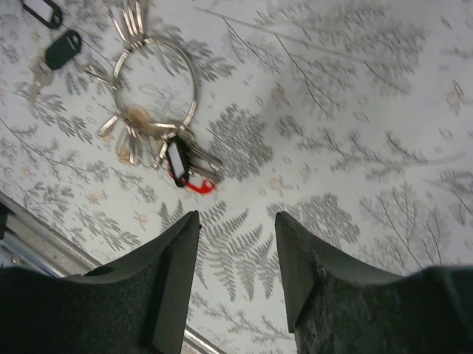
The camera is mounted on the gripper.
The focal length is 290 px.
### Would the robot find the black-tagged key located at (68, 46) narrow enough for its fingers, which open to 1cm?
no

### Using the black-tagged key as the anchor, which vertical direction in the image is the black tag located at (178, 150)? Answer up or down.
down

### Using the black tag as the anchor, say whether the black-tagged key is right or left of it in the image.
left

